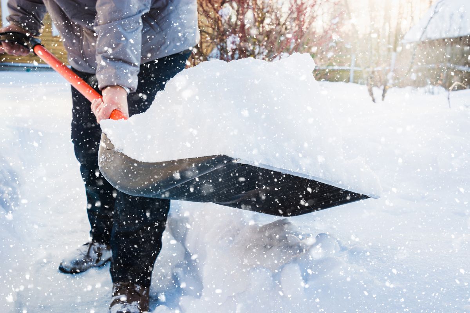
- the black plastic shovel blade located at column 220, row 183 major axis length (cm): 58.0
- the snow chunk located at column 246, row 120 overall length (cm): 57.0
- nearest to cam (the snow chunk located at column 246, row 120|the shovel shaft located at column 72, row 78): snow chunk
